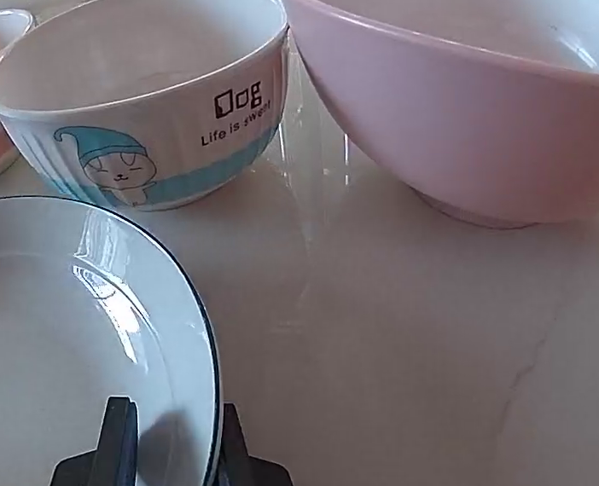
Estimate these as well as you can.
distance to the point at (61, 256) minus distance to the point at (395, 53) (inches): 1.8
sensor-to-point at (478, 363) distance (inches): 5.7
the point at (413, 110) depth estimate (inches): 4.9
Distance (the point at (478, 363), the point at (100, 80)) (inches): 7.3
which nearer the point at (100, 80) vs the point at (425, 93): point at (425, 93)
